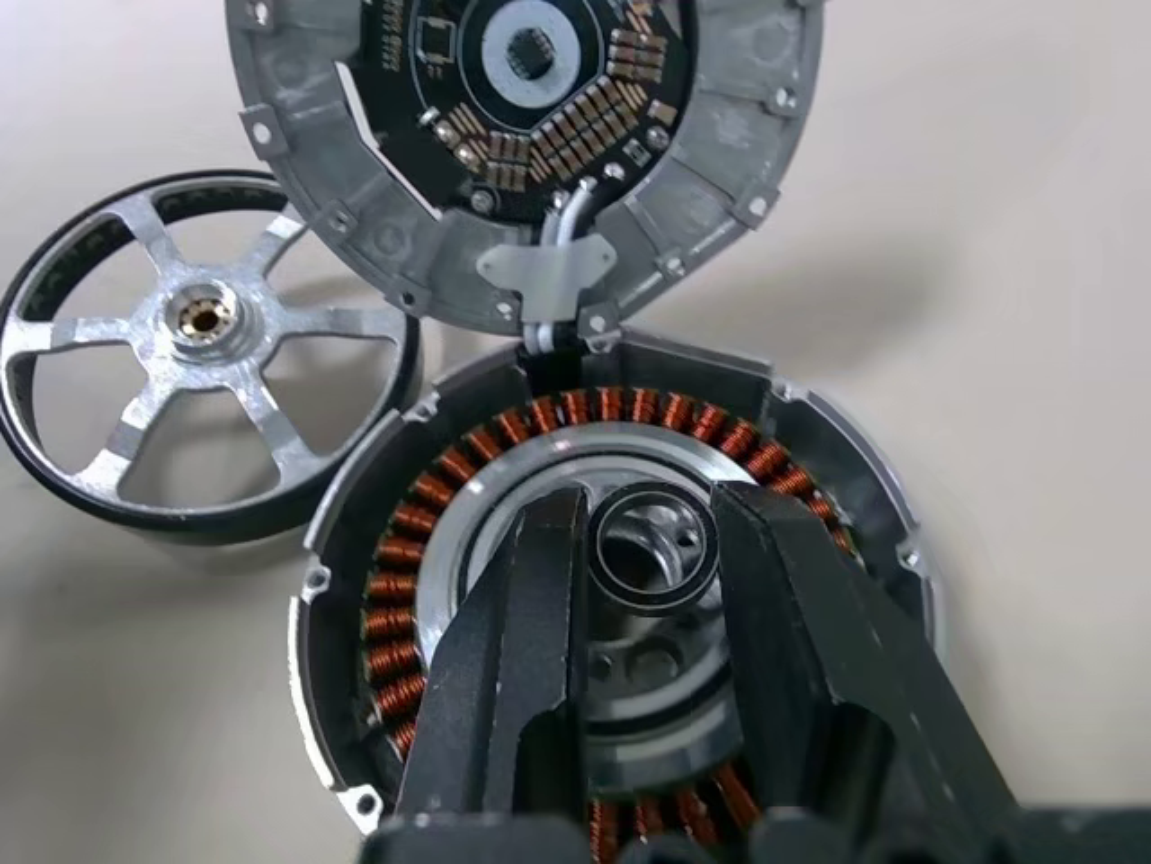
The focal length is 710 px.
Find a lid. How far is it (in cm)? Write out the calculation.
Pixel: (522, 166)
Edge pixels: (272, 168), (785, 168)
Apparent size = 785 - 272 = 513 px
Real size ≈ 8.5 cm
Distance from the camera = focal length * real size / apparent size = 710 * 8.5 / 513 = 11.8 cm
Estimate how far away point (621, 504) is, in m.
0.105
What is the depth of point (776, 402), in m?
0.123
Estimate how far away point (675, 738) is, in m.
0.097
